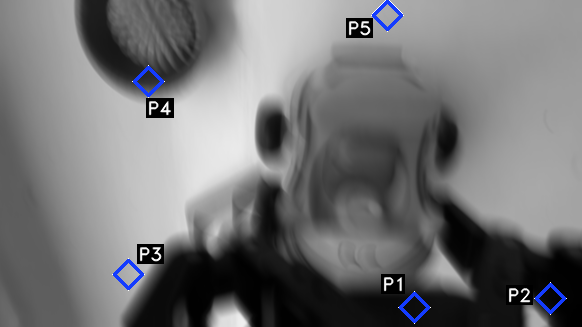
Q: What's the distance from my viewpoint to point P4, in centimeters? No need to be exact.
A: 17 cm.
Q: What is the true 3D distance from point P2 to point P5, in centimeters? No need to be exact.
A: 14 cm.
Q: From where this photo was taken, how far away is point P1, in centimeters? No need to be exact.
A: 9 cm.
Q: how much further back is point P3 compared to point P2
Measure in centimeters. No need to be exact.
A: 15 cm.
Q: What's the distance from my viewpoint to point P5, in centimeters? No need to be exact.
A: 17 cm.
